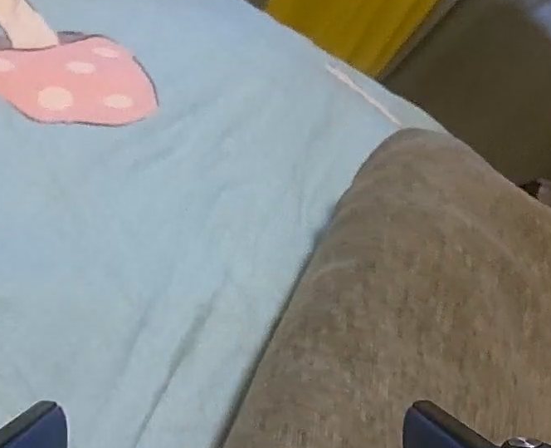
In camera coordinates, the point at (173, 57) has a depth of 14.1 inches.
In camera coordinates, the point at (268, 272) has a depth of 10.7 inches.
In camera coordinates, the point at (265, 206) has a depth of 11.9 inches.
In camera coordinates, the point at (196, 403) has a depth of 8.1 inches.
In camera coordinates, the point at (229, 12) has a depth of 19.0 inches.
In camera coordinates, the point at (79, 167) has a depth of 9.9 inches.
